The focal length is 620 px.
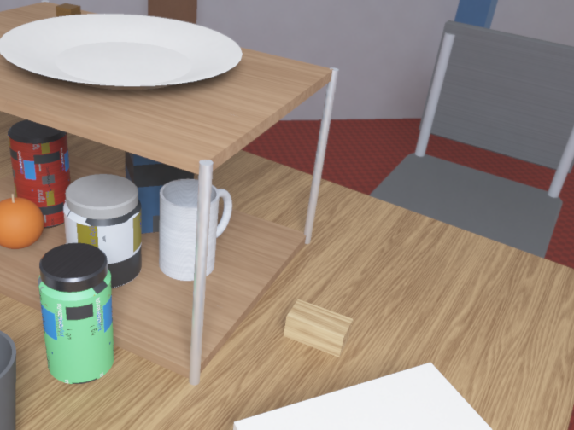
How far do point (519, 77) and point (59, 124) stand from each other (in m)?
1.415

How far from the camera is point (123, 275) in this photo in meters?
0.661

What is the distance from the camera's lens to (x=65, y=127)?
510mm

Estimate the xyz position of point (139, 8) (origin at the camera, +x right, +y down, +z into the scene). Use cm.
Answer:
(-64.6, -90.5, 267.9)

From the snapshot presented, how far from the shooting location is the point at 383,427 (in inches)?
18.33

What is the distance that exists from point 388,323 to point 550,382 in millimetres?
172

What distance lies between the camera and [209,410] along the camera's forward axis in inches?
22.01

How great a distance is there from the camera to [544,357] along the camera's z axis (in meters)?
0.680

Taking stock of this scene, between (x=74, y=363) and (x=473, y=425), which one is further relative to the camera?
(x=74, y=363)

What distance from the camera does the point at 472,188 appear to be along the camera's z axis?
171.5cm

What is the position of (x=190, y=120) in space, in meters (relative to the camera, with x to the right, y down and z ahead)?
(-0.083, -0.082, 0.530)

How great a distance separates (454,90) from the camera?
1.738m

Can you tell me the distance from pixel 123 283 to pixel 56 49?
0.259 metres

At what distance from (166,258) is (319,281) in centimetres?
18.6

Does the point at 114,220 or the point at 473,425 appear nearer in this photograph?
the point at 473,425

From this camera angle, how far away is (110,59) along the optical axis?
63.2 centimetres

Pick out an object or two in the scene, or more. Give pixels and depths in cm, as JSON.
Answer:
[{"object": "mug", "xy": [184, 227], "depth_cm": 65.9}, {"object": "block", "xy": [318, 328], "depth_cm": 63.3}, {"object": "plate", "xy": [120, 50], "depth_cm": 66.0}, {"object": "can", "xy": [40, 167], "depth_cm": 70.3}]
